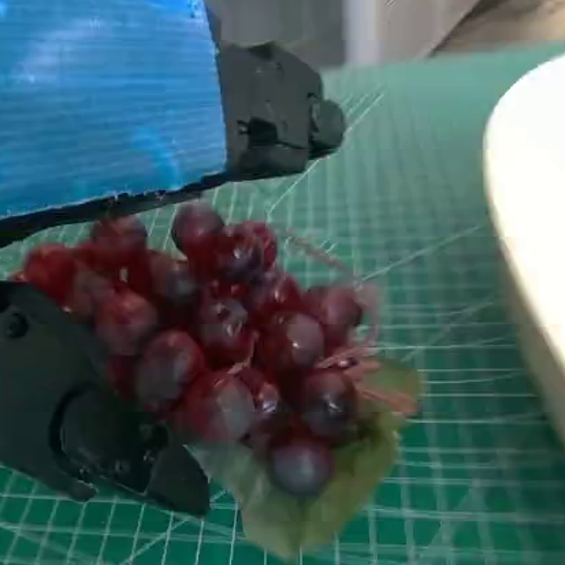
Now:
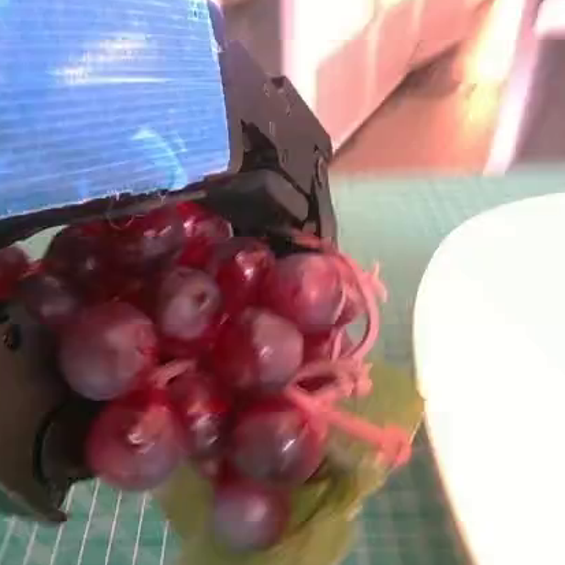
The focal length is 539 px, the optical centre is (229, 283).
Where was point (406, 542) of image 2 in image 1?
[475, 376]
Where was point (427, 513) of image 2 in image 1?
[499, 351]
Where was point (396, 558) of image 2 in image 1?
[462, 390]
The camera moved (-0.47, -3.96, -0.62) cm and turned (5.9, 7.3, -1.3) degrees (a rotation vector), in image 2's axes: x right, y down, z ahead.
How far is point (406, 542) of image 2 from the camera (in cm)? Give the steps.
In image 1: (475, 376)
Lens distortion: small
With the camera's turn undone = (475, 376) rotated by (-5.9, -7.3, 1.3) degrees = (398, 433)
Disparity in y = 433 - 542 = -109 px
Pixels from centre = 433 - 283 = 150 px
Depth = (focal length * move down - pixels from centre * move ahead) / disparity = (539 * (-3.96) - 150 * (-0.62)) / (-109) = (-2134.44 - (-93)) / (-109) = -2041.44 / (-109) = 18.7 cm
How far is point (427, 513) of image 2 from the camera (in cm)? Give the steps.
In image 1: (499, 351)
Lens distortion: small
With the camera's turn undone = (499, 351) rotated by (-5.9, -7.3, 1.3) degrees = (420, 408)
Disparity in y = 408 - 513 = -105 px
Pixels from centre = 408 - 283 = 125 px
Depth = (focal length * move down - pixels from centre * move ahead) / disparity = (539 * (-3.96) - 125 * (-0.62)) / (-105) = (-2134.44 - (-77.5)) / (-105) = -2056.94 / (-105) = 19.6 cm
